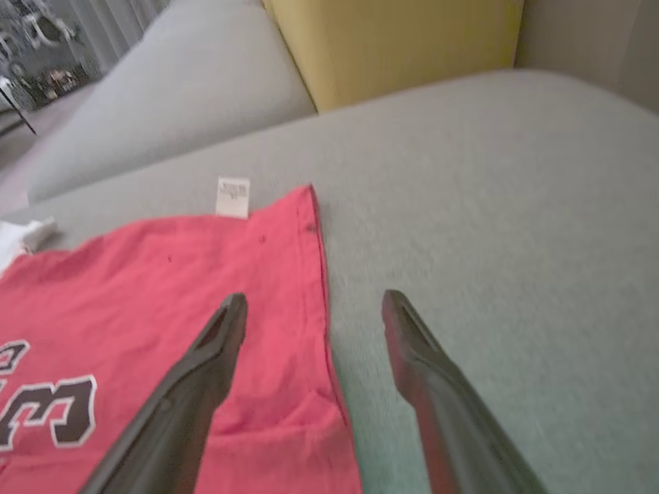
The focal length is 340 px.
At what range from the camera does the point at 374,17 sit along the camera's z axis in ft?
1.555

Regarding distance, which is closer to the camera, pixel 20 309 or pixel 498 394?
pixel 498 394

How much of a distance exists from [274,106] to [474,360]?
54.4 cm

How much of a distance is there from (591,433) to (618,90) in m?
0.461

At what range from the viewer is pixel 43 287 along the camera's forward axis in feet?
0.879

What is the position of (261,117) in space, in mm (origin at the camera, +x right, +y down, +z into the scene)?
(-116, -218, 588)

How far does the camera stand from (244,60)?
2.451 feet

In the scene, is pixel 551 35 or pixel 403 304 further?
pixel 551 35

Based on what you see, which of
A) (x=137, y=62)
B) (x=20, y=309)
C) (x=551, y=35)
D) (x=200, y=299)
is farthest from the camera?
(x=137, y=62)

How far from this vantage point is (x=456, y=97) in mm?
400

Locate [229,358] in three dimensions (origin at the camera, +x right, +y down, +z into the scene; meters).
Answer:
(-0.026, 0.029, 0.085)

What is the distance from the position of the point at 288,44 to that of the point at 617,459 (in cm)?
95.9

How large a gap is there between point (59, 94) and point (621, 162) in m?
3.518

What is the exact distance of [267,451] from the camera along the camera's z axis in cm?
15.4

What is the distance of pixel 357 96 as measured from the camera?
54.4cm

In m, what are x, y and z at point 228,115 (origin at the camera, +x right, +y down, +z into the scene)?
(-0.172, -0.222, 0.587)

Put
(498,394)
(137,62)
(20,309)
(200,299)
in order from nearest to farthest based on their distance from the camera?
(498,394), (200,299), (20,309), (137,62)

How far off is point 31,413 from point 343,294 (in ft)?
0.689

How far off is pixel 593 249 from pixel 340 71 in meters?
0.429

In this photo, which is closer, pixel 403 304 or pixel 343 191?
pixel 403 304

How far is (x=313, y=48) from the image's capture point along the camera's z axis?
1.748ft

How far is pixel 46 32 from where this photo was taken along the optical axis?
253.1 cm

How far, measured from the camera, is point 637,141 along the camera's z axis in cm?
28.5
